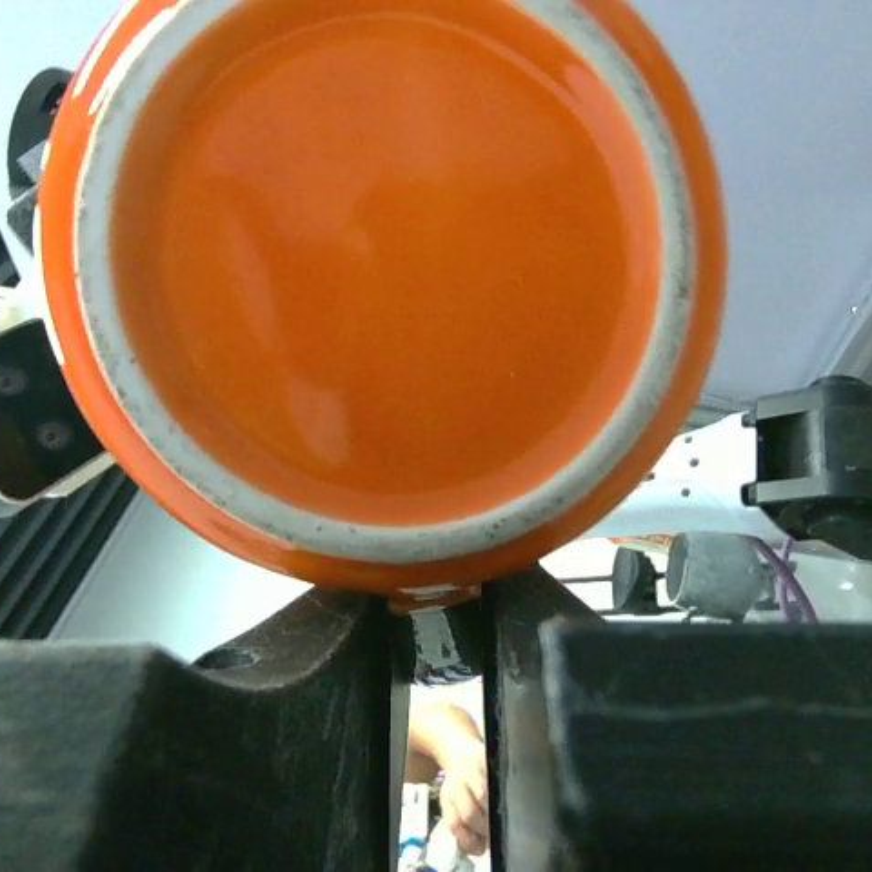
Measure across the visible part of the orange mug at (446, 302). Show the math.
True span: about 8.5 cm
Edge pixels: (49, 302), (722, 302)
Apparent span = 722 - 49 = 673 px
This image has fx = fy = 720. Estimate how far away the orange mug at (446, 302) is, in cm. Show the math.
Depth = focal length * true span / apparent span = 720 * 8.5 / 673 = 9.1 cm
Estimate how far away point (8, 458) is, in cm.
18.9
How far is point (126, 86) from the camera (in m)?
0.083
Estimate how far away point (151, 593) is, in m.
2.835
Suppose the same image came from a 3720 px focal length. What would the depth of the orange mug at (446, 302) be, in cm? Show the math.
Depth = focal length * true span / apparent span = 3720 * 8.5 / 673 = 47.0 cm
